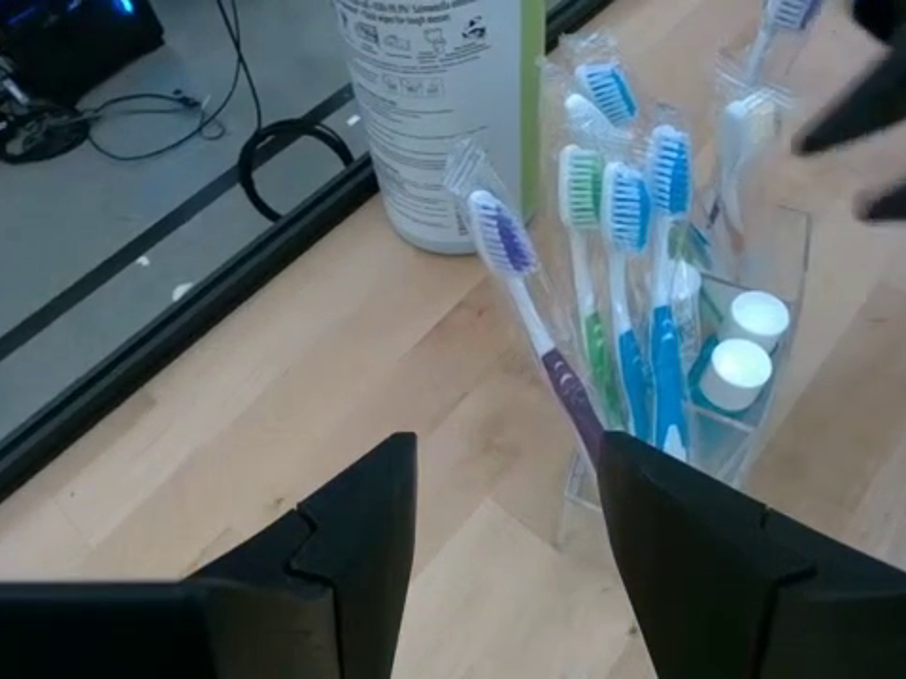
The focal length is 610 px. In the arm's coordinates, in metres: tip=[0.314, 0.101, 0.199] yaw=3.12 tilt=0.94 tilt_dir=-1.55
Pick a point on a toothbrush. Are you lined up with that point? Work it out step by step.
Toothbrush: pixel (625, 195)
Going straight down, the gripper lands at: (501, 636)
Offset right in the picture ≈ 0.048 m
Offset up in the picture ≈ 0.113 m
Picture right, in the arm's axes = (cos(yaw), sin(yaw)) = (cos(3.12), sin(3.12)) = (-1.000, 0.022)
Picture up, in the arm's axes = (-sin(yaw), cos(yaw)) = (-0.022, -1.000)
Move = offset right × picture right + offset up × picture up = 0.048 × (-1.000, 0.022) + 0.113 × (-0.022, -1.000) = (-0.050, -0.112) m
Target = tip + move = (0.314, 0.101) + (-0.050, -0.112) = (0.264, -0.011) m
Distance to move = √((-0.050)² + (-0.112)²) = 0.123 m
Lined up (within 0.02 m)? 0.123 ≥ 0.02, so no
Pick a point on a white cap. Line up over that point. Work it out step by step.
White cap: pixel (738, 370)
Going straight down, the gripper lands at: (501, 636)
Offset right in the picture ≈ 0.094 m
Offset up in the picture ≈ 0.076 m
Picture right, in the arm's axes = (cos(yaw), sin(yaw)) = (cos(3.12), sin(3.12)) = (-1.000, 0.022)
Picture up, in the arm's axes = (-sin(yaw), cos(yaw)) = (-0.022, -1.000)
Move = offset right × picture right + offset up × picture up = 0.094 × (-1.000, 0.022) + 0.076 × (-0.022, -1.000) = (-0.096, -0.074) m
Target = tip + move = (0.314, 0.101) + (-0.096, -0.074) = (0.218, 0.027) m
Distance to move = √((-0.096)² + (-0.074)²) = 0.121 m
Lined up before the move (within 0.02 m)? 0.121 ≥ 0.02, so no
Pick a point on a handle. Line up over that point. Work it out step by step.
Handle: pixel (672, 436)
Going straight down, the gripper lands at: (501, 636)
Offset right in the picture ≈ 0.071 m
Offset up in the picture ≈ 0.060 m
Picture right, in the arm's axes = (cos(yaw), sin(yaw)) = (cos(3.12), sin(3.12)) = (-1.000, 0.022)
Picture up, in the arm's axes = (-sin(yaw), cos(yaw)) = (-0.022, -1.000)
Move = offset right × picture right + offset up × picture up = 0.071 × (-1.000, 0.022) + 0.060 × (-0.022, -1.000) = (-0.072, -0.058) m
Target = tip + move = (0.314, 0.101) + (-0.072, -0.058) = (0.242, 0.043) m
Distance to move = √((-0.072)² + (-0.058)²) = 0.092 m
Lined up before the move (within 0.02 m)? 0.092 ≥ 0.02, so no
